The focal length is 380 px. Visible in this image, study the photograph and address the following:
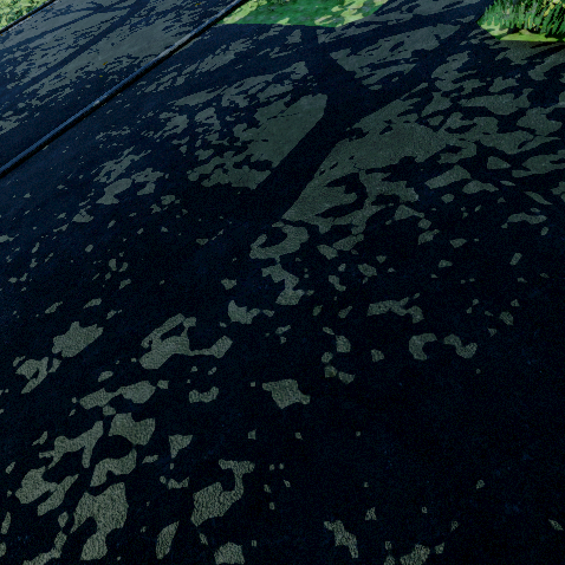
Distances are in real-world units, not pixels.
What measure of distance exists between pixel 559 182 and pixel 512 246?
0.59m

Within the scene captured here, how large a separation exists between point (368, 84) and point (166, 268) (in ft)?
8.51

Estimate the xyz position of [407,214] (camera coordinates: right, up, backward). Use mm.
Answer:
(847, 459, -2554)

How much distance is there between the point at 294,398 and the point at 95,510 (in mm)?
1209

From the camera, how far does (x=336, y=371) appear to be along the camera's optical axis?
205 centimetres

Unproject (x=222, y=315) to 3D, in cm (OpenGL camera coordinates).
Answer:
(-40, -22, -253)

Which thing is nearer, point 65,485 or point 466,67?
point 65,485

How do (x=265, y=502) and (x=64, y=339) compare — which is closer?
(x=265, y=502)

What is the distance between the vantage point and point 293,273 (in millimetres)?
2554

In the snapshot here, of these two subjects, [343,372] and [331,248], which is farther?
[331,248]

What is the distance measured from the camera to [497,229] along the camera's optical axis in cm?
226

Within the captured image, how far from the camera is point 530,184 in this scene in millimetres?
2381

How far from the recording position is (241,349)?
2325 mm

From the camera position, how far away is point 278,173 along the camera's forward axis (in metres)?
3.25

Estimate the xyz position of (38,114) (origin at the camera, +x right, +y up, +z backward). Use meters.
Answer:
(-3.70, 2.56, -5.84)

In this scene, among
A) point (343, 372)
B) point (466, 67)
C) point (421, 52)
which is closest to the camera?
point (343, 372)

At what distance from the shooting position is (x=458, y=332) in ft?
6.44

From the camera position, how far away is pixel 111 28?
7.27 m

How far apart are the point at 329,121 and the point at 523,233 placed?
2.01m

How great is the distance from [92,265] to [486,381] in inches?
119

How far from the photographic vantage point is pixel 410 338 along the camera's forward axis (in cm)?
202

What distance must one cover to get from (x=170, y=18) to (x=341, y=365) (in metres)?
7.27

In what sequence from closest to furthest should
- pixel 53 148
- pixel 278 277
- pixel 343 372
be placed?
pixel 343 372
pixel 278 277
pixel 53 148
